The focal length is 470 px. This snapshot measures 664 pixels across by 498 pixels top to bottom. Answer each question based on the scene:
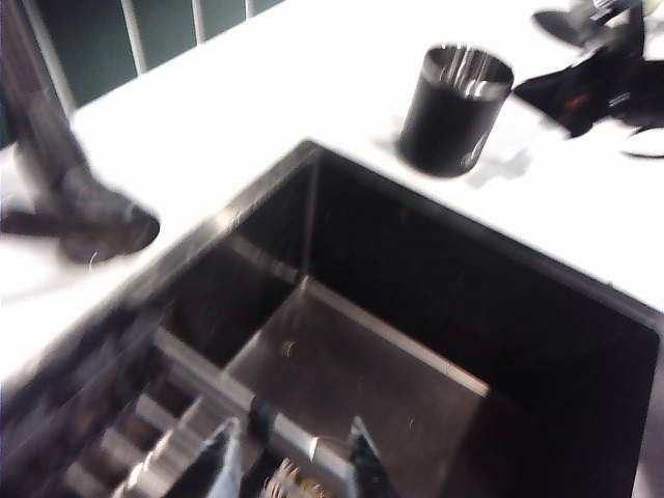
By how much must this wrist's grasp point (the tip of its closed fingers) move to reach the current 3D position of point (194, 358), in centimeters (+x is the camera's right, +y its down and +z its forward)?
(-9.5, 4.0, 24.3)

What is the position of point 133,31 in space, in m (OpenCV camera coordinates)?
(-0.175, -0.185, 0.400)

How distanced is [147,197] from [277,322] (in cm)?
23.0

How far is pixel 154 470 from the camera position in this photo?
1.139 feet

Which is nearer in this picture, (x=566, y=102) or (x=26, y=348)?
(x=26, y=348)

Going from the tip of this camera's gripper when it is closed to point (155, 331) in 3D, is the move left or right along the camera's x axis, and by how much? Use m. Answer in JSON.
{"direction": "left", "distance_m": 0.123}

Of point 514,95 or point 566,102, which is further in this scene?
point 514,95

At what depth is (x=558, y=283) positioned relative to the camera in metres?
0.421

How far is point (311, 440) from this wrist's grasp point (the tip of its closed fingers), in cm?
23.5

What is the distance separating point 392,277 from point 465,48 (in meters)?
0.245

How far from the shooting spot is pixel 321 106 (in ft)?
1.775

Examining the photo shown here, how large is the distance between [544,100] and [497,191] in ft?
0.315

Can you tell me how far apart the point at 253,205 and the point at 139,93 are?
145mm

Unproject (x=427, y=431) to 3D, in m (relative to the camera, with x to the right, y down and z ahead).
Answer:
(0.096, 0.200, 0.522)

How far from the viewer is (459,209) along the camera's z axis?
18.25 inches

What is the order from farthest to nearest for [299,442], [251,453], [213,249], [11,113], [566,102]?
1. [566,102]
2. [213,249]
3. [251,453]
4. [299,442]
5. [11,113]

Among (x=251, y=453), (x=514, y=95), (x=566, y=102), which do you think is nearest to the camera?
(x=251, y=453)

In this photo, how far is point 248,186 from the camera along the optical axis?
44.0 centimetres

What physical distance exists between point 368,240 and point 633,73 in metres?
0.280

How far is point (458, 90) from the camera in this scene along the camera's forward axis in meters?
0.404

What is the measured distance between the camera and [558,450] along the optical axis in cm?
45.9

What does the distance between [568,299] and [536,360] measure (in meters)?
0.096

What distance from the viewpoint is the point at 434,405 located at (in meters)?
0.541

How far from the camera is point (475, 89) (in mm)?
409

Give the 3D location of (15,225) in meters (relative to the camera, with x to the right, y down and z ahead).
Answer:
(-0.157, -0.012, 0.227)

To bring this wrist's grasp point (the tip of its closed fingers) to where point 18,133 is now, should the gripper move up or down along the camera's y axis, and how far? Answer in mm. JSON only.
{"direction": "up", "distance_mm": 106}
